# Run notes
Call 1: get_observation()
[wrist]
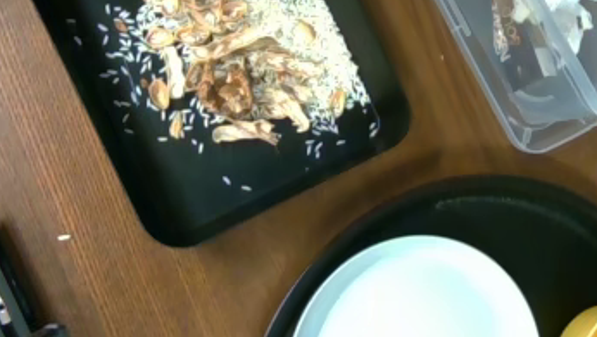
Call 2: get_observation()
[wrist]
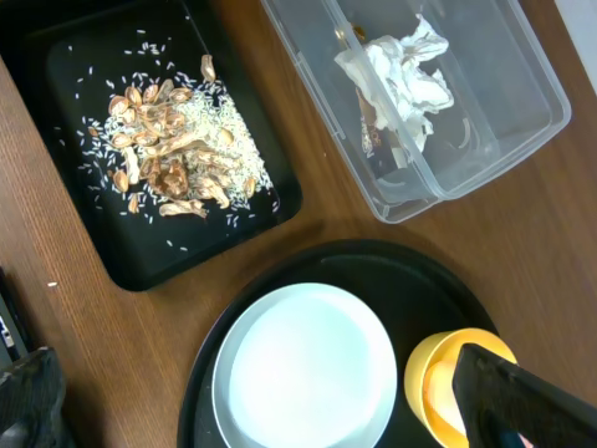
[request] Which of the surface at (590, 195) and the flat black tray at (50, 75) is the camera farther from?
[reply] surface at (590, 195)
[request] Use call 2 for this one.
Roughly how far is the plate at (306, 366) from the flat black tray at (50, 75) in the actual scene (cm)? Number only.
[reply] 36.7
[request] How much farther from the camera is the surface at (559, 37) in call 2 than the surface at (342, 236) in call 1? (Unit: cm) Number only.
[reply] 19.0
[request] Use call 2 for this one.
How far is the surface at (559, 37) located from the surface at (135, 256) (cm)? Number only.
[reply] 61.7
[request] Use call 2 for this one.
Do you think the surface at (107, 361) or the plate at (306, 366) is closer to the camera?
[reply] surface at (107, 361)
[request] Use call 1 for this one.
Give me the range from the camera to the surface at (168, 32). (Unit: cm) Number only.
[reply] 38.6
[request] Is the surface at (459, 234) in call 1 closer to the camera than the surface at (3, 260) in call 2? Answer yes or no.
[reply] no
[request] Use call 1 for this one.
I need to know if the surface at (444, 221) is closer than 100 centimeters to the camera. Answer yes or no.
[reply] yes
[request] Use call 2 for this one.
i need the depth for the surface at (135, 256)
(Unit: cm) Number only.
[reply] 36.0
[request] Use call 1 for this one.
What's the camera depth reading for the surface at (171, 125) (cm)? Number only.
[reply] 38.4
